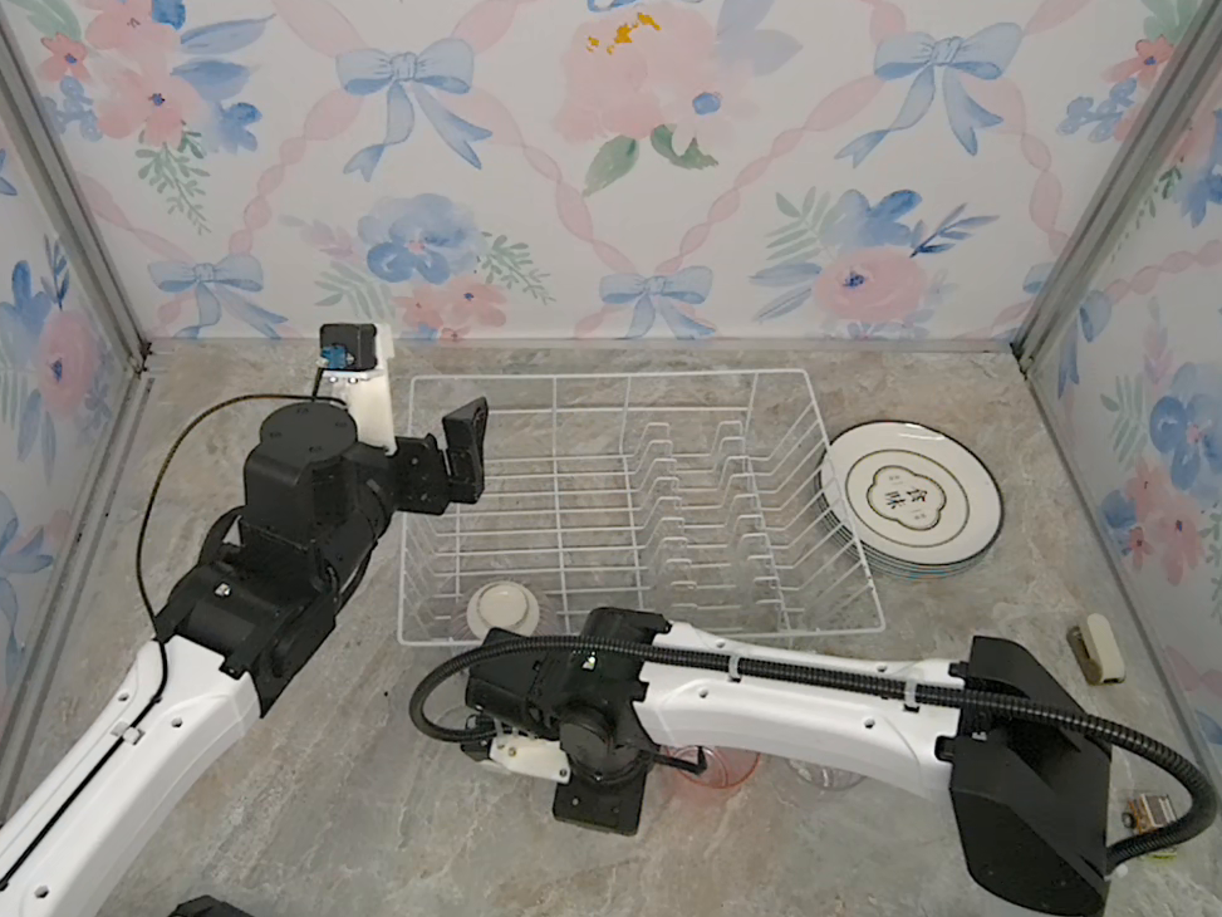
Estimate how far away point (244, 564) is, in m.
0.580
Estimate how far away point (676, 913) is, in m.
0.807
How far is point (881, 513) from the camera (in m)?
1.033
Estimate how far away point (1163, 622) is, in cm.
102.2
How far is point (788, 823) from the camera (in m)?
0.853
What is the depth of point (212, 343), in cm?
124.4
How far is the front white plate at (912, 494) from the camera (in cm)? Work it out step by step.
Endpoints: (825, 494), (999, 494)
Actual size ≈ 19.4 cm
Size in pixels = 999 - 825 = 174 px
Focal length ≈ 940 px
Distance from the camera = focal length * actual size / size in pixels = 940 * 19.4 / 174 = 104.8 cm
